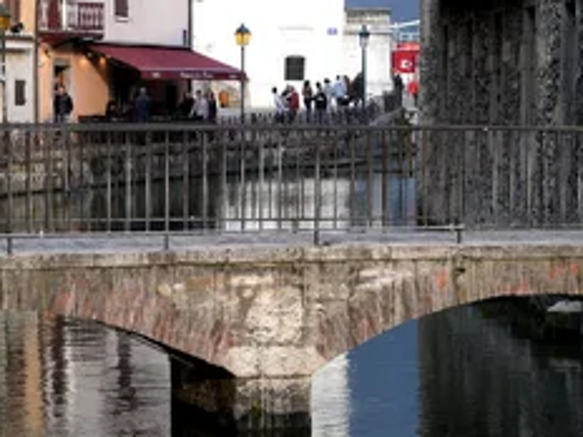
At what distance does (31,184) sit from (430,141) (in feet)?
10.2

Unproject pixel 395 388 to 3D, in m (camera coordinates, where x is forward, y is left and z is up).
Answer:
(20.95, -0.88, -1.43)

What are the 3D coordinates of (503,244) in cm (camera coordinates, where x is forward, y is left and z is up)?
(1726, -147, -18)

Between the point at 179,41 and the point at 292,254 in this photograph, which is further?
the point at 179,41

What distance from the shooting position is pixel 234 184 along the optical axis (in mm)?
17860

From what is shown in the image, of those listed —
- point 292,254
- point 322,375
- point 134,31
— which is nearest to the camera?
point 292,254

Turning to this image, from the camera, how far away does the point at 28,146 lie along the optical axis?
17.5 meters

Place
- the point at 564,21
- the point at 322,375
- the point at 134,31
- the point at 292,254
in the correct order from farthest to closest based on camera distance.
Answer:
the point at 134,31
the point at 564,21
the point at 322,375
the point at 292,254

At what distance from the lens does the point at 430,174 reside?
1879cm

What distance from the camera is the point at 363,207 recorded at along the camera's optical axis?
17.9 meters

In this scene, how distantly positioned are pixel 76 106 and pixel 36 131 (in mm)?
42386

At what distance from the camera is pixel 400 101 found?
70610mm

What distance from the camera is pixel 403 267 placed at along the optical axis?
17.0 m

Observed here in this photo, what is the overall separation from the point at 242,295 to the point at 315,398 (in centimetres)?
354

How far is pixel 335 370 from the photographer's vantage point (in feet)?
71.6

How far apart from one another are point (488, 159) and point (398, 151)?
89cm

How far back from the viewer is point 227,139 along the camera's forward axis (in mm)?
17961

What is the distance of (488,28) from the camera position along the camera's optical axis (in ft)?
103

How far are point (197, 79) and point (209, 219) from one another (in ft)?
160

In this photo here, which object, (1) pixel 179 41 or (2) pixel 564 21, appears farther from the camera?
(1) pixel 179 41

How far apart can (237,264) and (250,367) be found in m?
0.75

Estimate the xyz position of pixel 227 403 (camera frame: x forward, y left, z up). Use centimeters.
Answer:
(1731, 44, -128)

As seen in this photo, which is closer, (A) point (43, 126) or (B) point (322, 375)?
(A) point (43, 126)
